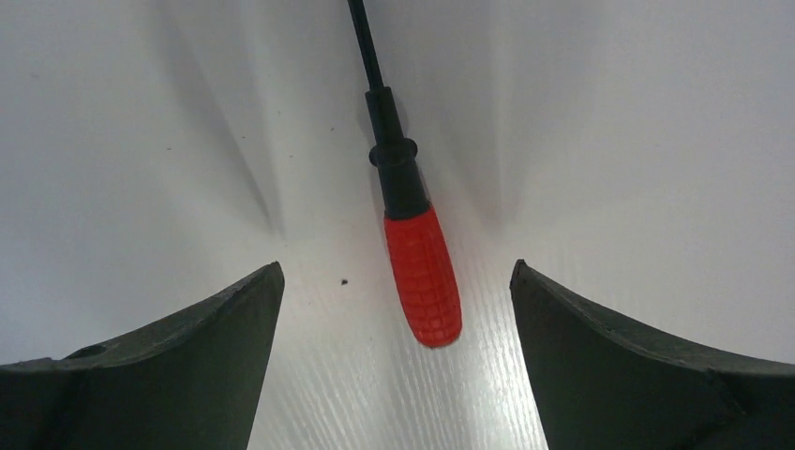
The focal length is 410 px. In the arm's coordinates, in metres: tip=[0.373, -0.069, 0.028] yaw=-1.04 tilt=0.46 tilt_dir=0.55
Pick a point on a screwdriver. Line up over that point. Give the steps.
Screwdriver: pixel (423, 274)
Spot straight below the gripper: (396, 270)
Gap right in the image ~ 0.009 m
Gap up in the image ~ 0.000 m
Image right, in the arm's axes = (cos(yaw), sin(yaw)) = (cos(-1.04), sin(-1.04)) = (0.506, -0.862)
Image up, in the arm's axes = (-sin(yaw), cos(yaw)) = (0.862, 0.506)
Move = gap right * image right + gap up * image up = 0.009 * (0.506, -0.862) + 0.000 * (0.862, 0.506) = (0.005, -0.008) m
Goal = tip + move = (0.373, -0.069) + (0.005, -0.008) = (0.378, -0.077) m
Distance to move = sqrt(0.005**2 + (-0.008)**2) = 0.009 m
Lined up before the move (within 0.02 m)? 0.009 < 0.02, so yes
